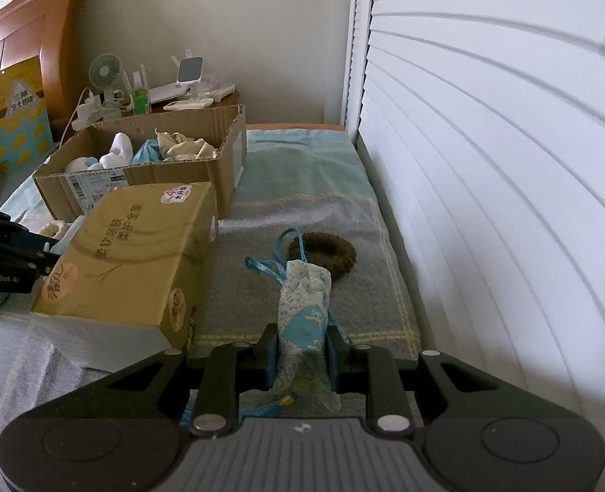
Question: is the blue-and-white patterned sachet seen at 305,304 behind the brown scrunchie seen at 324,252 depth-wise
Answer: No.

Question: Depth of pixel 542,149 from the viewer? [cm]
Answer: It's 9.8cm away.

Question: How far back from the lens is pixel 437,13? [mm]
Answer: Pixel 437,13 sits about 171mm away.

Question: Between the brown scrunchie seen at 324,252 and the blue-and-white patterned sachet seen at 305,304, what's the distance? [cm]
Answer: Close to 10.1cm.

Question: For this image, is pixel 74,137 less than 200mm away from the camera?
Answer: No.

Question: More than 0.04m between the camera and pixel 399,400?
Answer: Yes.

